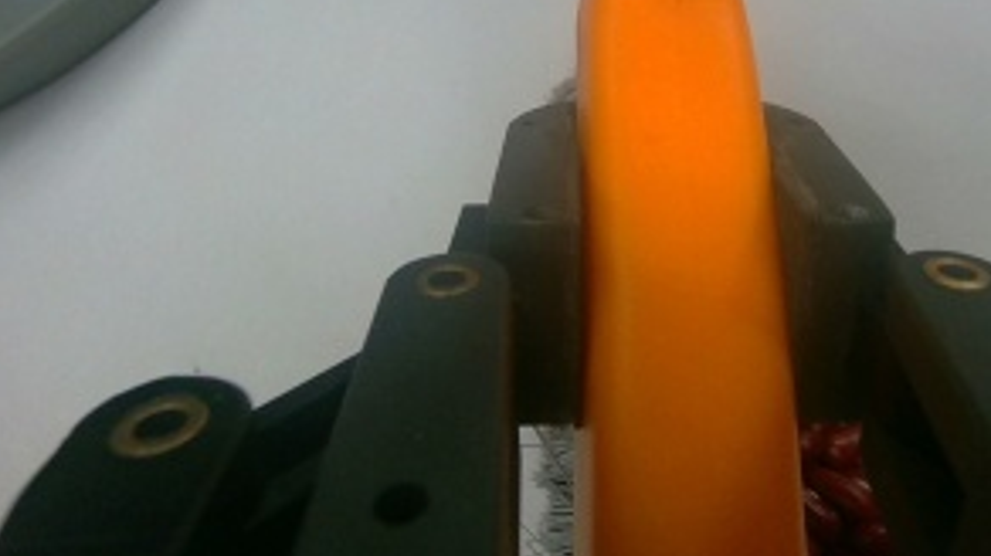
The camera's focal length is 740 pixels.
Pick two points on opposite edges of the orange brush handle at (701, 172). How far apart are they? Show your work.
Actual span ≈ 2.2 cm
Edge pixels: (585, 172), (768, 172)
Apparent span = 768 − 585 = 183 px
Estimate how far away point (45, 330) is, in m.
0.20
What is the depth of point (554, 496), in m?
0.16
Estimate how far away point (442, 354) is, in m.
0.06
